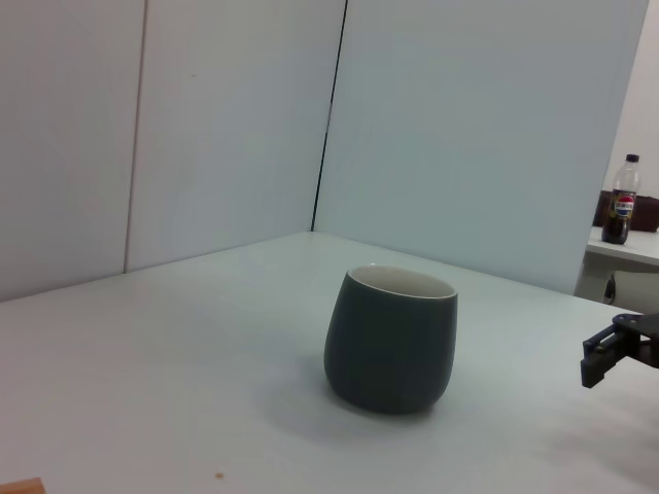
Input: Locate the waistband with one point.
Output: I don't see any waistband in this image.
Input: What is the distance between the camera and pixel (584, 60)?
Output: 79.7 cm
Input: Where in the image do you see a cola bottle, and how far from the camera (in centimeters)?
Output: (621, 201), 161.2 cm
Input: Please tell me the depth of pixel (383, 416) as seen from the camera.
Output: 43.0 cm
